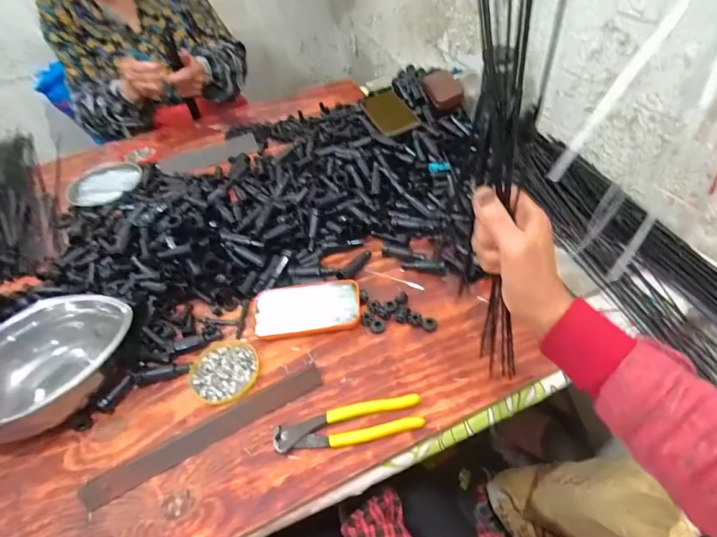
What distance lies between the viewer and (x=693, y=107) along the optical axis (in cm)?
49.1

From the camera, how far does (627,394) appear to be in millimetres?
303

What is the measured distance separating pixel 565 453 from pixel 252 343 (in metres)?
0.885

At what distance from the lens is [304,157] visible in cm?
84.0

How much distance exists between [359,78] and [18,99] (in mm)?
1293

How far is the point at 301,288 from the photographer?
0.605 meters

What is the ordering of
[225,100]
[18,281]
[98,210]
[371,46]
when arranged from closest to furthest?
[18,281] < [98,210] < [225,100] < [371,46]

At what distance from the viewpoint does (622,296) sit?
0.537 m

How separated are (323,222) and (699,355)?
554 millimetres

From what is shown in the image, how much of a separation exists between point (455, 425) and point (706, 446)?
0.251m

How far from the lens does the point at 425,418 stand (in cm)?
45.7

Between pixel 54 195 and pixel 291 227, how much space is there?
59.2 centimetres

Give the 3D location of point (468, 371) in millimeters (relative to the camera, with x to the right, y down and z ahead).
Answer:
(139, 128, 497)

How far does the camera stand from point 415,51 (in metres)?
1.247

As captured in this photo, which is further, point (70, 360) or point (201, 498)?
point (70, 360)

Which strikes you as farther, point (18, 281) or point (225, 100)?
point (225, 100)

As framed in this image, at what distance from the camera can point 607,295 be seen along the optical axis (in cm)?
54.5

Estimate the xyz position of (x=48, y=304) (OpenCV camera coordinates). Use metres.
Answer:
(-0.405, 0.047, 0.590)

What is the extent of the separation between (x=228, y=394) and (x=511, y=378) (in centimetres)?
34.7

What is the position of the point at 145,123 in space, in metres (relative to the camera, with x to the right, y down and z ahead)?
(-0.547, -0.379, 1.136)

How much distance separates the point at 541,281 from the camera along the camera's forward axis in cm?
33.8

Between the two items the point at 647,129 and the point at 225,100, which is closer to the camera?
the point at 647,129

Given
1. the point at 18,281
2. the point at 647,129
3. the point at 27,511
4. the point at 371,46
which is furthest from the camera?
the point at 371,46
